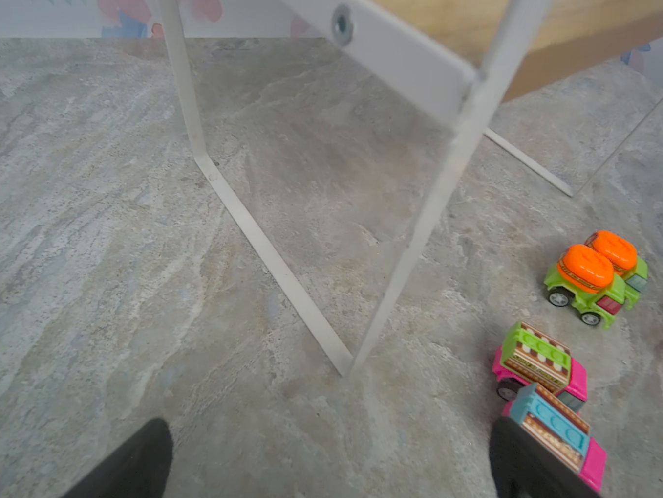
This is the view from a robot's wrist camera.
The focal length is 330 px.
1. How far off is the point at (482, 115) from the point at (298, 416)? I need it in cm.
15.9 cm.
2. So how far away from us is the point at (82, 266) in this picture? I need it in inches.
8.1 in.
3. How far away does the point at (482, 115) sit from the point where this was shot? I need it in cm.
6.8 cm.
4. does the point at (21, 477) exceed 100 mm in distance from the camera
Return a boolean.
True
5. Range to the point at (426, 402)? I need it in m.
0.187 m.
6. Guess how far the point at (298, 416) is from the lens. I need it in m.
0.174 m.
